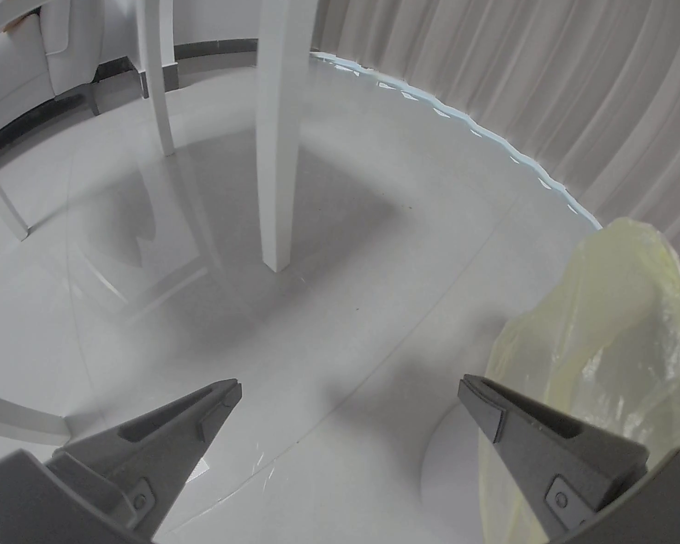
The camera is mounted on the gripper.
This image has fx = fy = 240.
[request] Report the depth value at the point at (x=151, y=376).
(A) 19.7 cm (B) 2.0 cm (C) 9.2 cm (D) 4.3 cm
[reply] A
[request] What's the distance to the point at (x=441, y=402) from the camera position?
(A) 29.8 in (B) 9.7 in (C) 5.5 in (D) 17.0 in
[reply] B
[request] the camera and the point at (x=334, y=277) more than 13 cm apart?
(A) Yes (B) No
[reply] A
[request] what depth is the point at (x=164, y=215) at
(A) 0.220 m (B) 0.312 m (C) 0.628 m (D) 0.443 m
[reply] B
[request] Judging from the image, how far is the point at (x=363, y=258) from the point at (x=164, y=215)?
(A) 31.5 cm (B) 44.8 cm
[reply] A
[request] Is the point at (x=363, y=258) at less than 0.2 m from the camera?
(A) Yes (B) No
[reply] B
